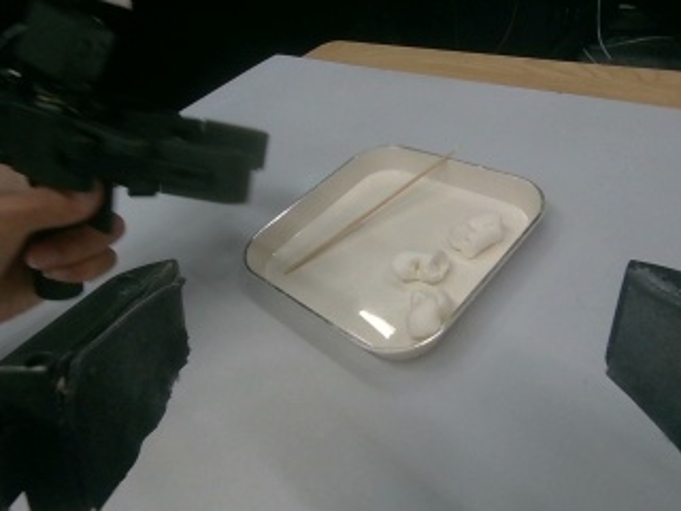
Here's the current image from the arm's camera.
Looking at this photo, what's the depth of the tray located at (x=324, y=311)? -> 27.0 cm, roughly.
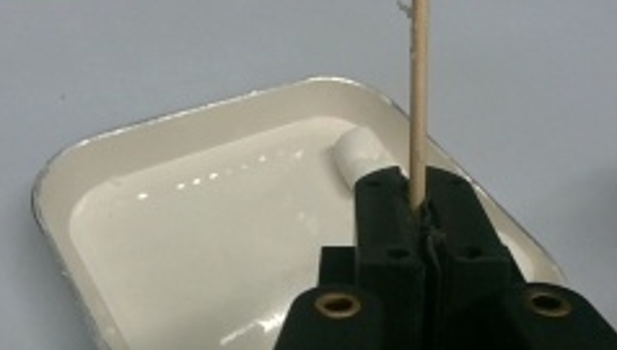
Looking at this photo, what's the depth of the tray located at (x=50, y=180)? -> 19.3 cm, roughly.
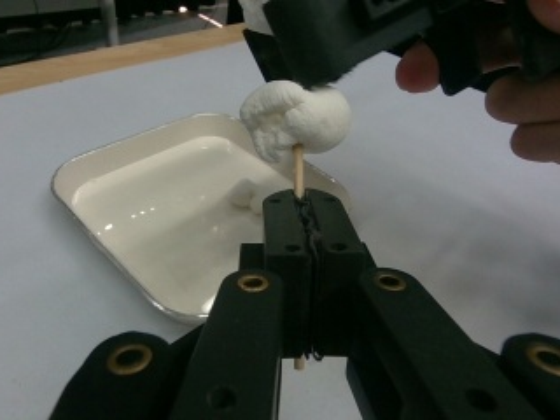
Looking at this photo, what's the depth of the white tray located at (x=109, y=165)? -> 25.9 cm, roughly.
